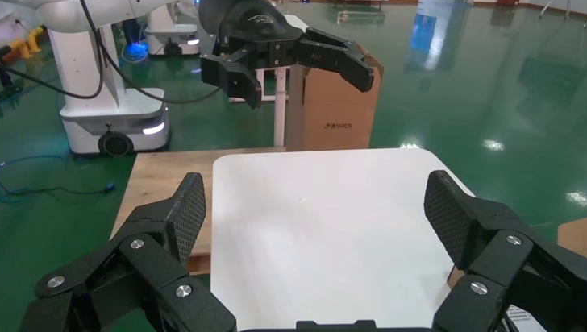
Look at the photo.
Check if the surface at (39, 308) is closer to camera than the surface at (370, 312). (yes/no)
yes
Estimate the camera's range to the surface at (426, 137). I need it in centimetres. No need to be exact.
219 centimeters
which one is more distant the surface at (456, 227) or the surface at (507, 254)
the surface at (456, 227)
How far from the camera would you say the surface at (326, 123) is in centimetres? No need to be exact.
137 centimeters
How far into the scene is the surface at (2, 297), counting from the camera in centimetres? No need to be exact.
124 centimeters
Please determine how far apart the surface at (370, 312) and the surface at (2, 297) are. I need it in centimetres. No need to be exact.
137 centimeters
